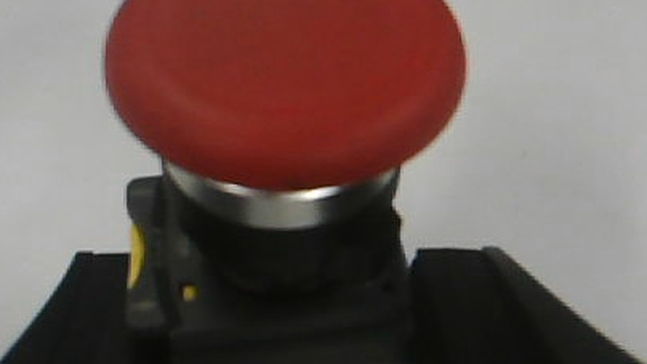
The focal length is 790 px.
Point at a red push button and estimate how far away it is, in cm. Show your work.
Position in the image: (282, 61)
Endpoints: (106, 61), (465, 61)
Size in the image = 465 − 106 = 359 px
Real size ≈ 3.8 cm
Depth = focal length × real size ÷ size in the image = 790 × 3.8 ÷ 359 = 8.4 cm
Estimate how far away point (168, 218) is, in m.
0.10
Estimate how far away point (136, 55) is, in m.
0.08
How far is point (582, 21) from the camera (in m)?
0.22
